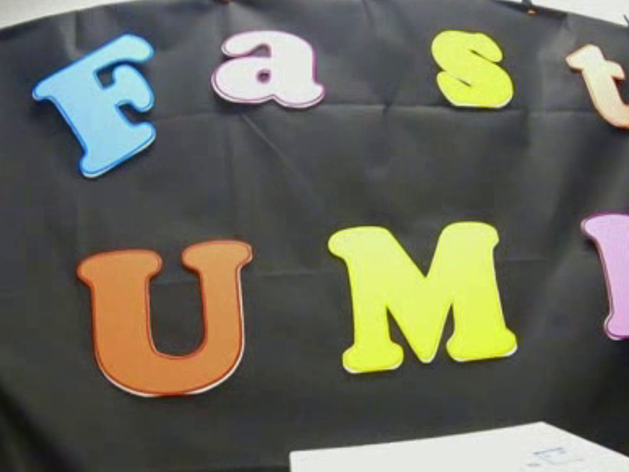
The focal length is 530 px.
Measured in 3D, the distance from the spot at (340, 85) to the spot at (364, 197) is 275 mm.
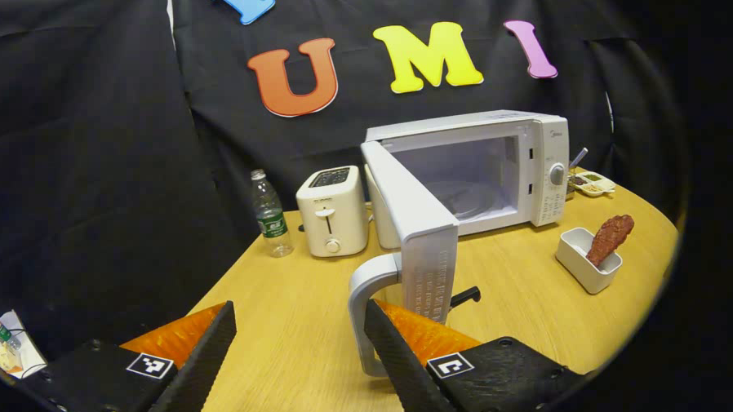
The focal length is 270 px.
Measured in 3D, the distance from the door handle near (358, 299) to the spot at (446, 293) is 55 mm.
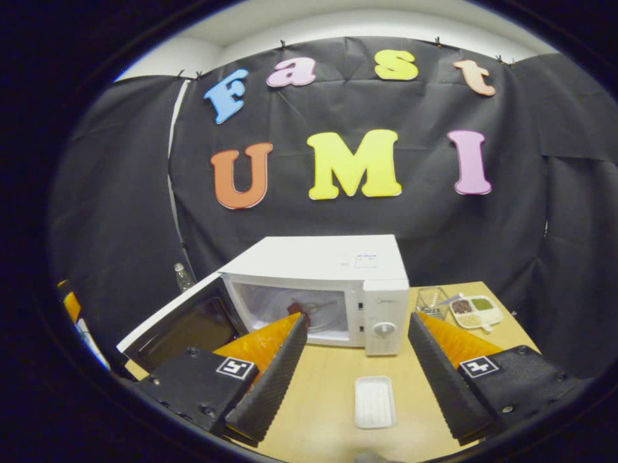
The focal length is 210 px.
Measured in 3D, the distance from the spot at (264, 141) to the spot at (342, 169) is 357 mm.
